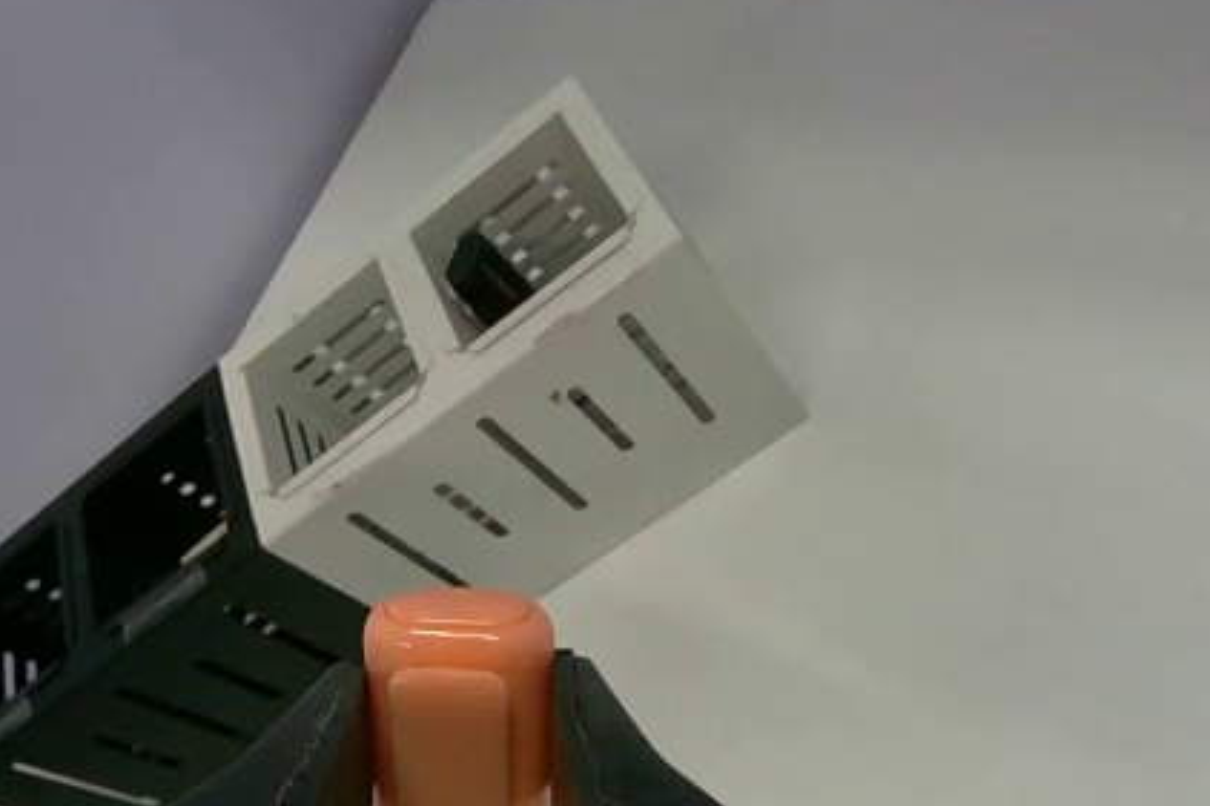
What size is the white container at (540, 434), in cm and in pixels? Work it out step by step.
Real size ≈ 18.4 cm
Opposite edges: (271, 550), (689, 247)
Size in the image = √((689 − 271)² + (550 − 247)²) = 516 px
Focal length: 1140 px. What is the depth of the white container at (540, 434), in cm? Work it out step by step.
Distance = focal length × real size / size in the image = 1140 × 18.4 / 516 = 40.7 cm
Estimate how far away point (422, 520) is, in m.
0.44
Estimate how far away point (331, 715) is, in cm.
12.2
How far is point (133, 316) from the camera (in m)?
0.69
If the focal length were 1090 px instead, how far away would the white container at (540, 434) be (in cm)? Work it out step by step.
Distance = focal length × real size / size in the image = 1090 × 18.4 / 516 = 38.9 cm
